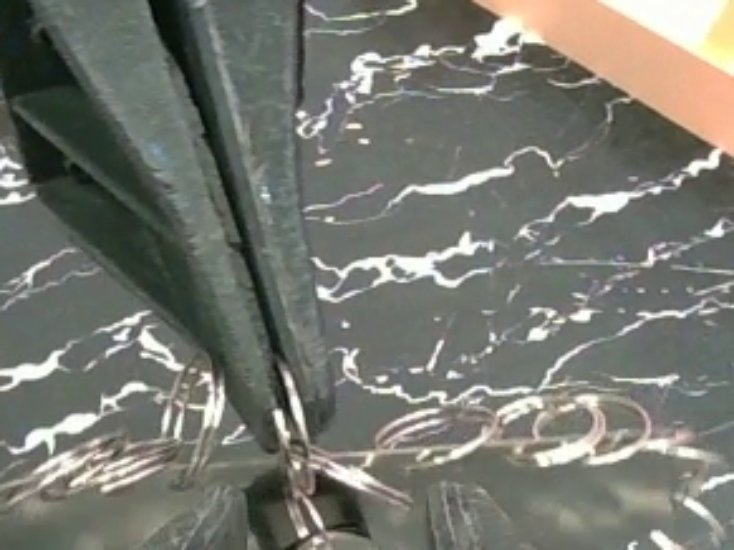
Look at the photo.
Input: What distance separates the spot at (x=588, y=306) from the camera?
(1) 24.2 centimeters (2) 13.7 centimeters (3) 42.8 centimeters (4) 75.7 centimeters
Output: (3) 42.8 centimeters
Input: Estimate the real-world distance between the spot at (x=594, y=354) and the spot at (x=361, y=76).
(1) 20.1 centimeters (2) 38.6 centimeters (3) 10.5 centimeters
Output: (1) 20.1 centimeters
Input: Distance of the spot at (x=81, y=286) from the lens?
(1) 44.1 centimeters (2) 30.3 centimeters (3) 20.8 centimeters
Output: (1) 44.1 centimeters
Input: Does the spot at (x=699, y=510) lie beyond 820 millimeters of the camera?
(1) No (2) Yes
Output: (1) No
